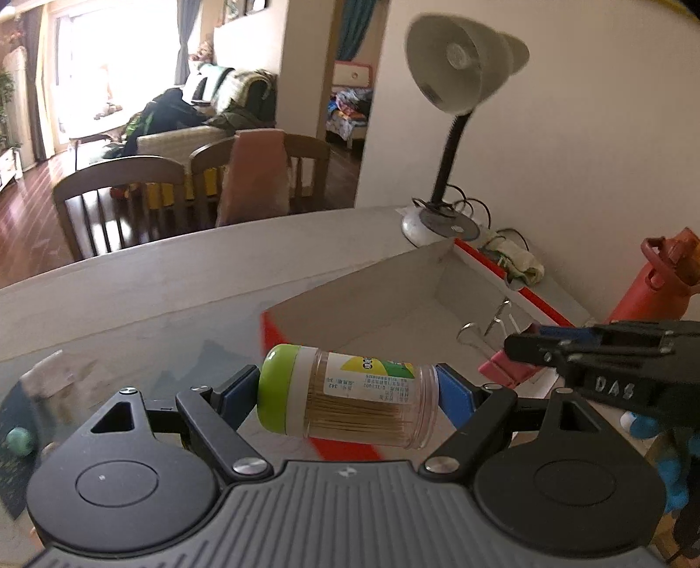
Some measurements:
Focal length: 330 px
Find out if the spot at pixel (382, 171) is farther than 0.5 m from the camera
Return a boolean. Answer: true
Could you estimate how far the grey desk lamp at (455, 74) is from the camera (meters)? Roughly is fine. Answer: The camera is 0.35 m from the grey desk lamp at (455, 74).
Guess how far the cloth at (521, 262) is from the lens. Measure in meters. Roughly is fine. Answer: Roughly 0.58 m from the viewpoint.
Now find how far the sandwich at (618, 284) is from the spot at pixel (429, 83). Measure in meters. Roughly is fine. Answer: I can't spot any sandwich.
